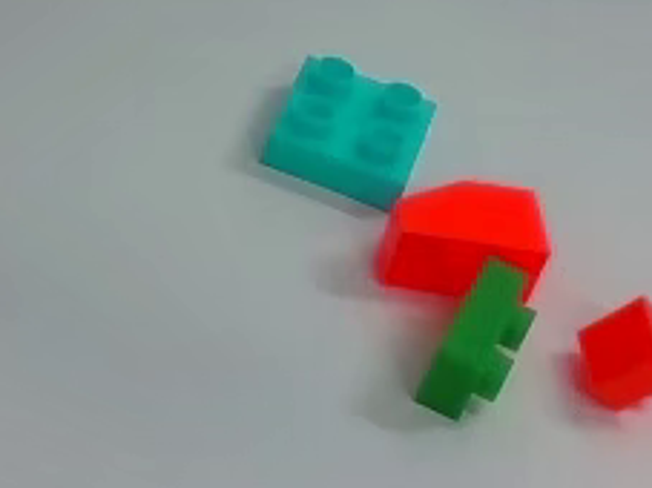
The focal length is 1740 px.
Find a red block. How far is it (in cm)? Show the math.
Location: (452, 228)
Endpoints: (384, 232), (551, 244)
Apparent size = √((551 - 384)² + (244 - 232)²) = 167 px
Physical size ≈ 3.3 cm
Distance from the camera = focal length · physical size / apparent size = 1740 · 3.3 / 167 = 34.4 cm
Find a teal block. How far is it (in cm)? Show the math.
Location: (348, 133)
Endpoints: (289, 106), (415, 155)
Apparent size = √((415 - 289)² + (155 - 106)²) = 135 px
Physical size ≈ 2.8 cm
Distance from the camera = focal length · physical size / apparent size = 1740 · 2.8 / 135 = 36.1 cm
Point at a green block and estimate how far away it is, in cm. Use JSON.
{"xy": [472, 368], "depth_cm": 32.0}
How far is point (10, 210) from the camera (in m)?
0.35
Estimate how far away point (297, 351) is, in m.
0.33
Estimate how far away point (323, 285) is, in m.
0.35
